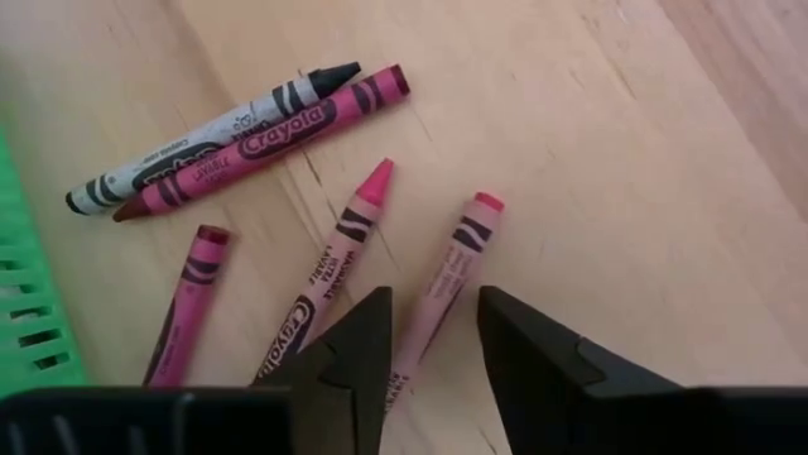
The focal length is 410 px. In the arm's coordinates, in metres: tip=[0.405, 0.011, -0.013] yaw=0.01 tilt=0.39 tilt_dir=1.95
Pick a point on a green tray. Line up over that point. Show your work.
Green tray: at (41, 362)
Going straight down, the gripper lands at: (439, 299)
Offset right in the picture ≈ -0.103 m
Offset up in the picture ≈ -0.017 m
Picture right, in the arm's axes = (cos(yaw), sin(yaw)) = (cos(0.01), sin(0.01)) = (1.000, 0.010)
Picture up, in the arm's axes = (-sin(yaw), cos(yaw)) = (-0.010, 1.000)
Move = offset right × picture right + offset up × picture up = -0.103 × (1.000, 0.010) + (-0.017) × (-0.010, 1.000) = (-0.103, -0.018) m
Goal = tip + move = (0.405, 0.011) + (-0.103, -0.018) = (0.302, -0.007) m
Length of the move = √((-0.103)² + (-0.018)²) = 0.105 m
Lined up before moving (within 0.02 m)? 0.105 ≥ 0.02, so no
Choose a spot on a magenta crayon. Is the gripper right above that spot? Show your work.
Magenta crayon: at (380, 90)
Going straight down, the gripper lands at: (439, 299)
Offset right in the picture ≈ -0.013 m
Offset up in the picture ≈ 0.053 m
Picture right, in the arm's axes = (cos(yaw), sin(yaw)) = (cos(0.01), sin(0.01)) = (1.000, 0.010)
Picture up, in the arm's axes = (-sin(yaw), cos(yaw)) = (-0.010, 1.000)
Move = offset right × picture right + offset up × picture up = -0.013 × (1.000, 0.010) + 0.053 × (-0.010, 1.000) = (-0.014, 0.053) m
Goal = tip + move = (0.405, 0.011) + (-0.014, 0.053) = (0.391, 0.064) m
Length of the move = √((-0.014)² + 0.053²) = 0.055 m
Lined up (within 0.02 m)? 0.055 ≥ 0.02, so no
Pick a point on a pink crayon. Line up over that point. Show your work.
Pink crayon: at (475, 228)
Going straight down, the gripper lands at: (439, 299)
Offset right in the picture ≈ 0.009 m
Offset up in the picture ≈ 0.019 m
Picture right, in the arm's axes = (cos(yaw), sin(yaw)) = (cos(0.01), sin(0.01)) = (1.000, 0.010)
Picture up, in the arm's axes = (-sin(yaw), cos(yaw)) = (-0.010, 1.000)
Move = offset right × picture right + offset up × picture up = 0.009 × (1.000, 0.010) + 0.019 × (-0.010, 1.000) = (0.009, 0.019) m
Goal = tip + move = (0.405, 0.011) + (0.009, 0.019) = (0.414, 0.030) m
Length of the move = √(0.009² + 0.019²) = 0.021 m
Lined up before moving (within 0.02 m)? 0.021 ≥ 0.02, so no
